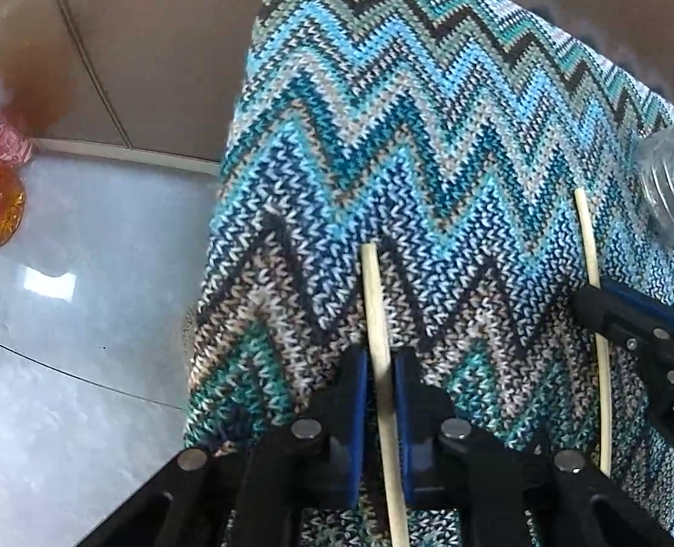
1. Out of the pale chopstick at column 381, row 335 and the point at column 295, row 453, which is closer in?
I'd say the point at column 295, row 453.
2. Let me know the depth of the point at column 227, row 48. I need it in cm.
Maybe 28.1 cm.
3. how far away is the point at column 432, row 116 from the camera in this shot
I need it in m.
It's roughly 0.140 m from the lens.
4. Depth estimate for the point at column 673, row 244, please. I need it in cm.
It's about 16.2 cm away.
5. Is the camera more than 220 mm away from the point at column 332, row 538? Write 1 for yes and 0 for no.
0
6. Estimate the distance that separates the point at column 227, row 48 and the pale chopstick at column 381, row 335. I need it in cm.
My estimate is 30.0 cm.
